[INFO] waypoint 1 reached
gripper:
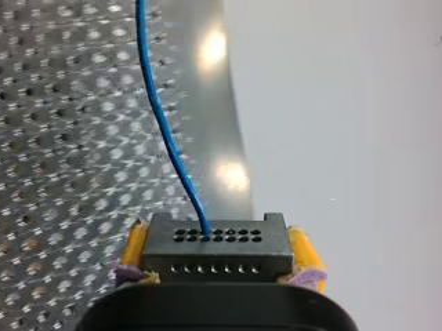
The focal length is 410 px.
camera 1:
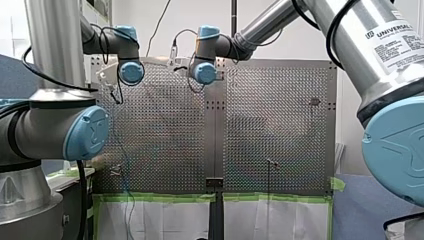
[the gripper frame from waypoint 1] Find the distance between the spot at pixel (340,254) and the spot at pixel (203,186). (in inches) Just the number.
6.4
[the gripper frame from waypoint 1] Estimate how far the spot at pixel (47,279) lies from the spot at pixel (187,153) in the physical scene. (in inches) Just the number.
6.1
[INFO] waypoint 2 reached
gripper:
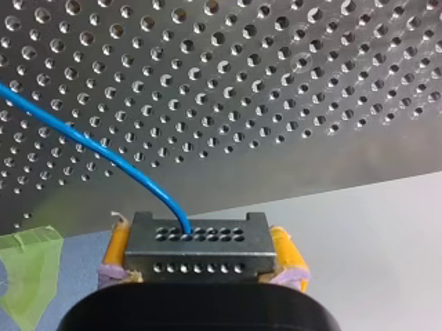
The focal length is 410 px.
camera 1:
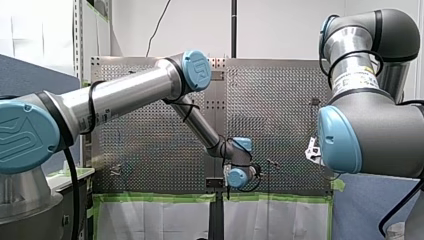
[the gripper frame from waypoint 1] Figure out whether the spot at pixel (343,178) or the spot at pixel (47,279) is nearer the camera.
spot at pixel (47,279)
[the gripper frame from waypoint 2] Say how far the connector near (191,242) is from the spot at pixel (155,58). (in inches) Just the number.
7.4
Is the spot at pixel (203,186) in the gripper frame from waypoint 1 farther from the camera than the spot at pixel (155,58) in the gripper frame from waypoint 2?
yes
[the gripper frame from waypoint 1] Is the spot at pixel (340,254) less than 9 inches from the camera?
no
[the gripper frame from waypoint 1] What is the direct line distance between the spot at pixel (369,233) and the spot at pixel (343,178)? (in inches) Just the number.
2.6
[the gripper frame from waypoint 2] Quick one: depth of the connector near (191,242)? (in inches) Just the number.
4.5
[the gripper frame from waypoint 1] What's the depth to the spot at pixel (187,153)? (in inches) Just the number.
14.4
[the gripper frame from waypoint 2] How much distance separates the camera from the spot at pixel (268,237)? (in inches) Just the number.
4.7
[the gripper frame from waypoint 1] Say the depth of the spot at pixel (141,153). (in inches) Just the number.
14.0
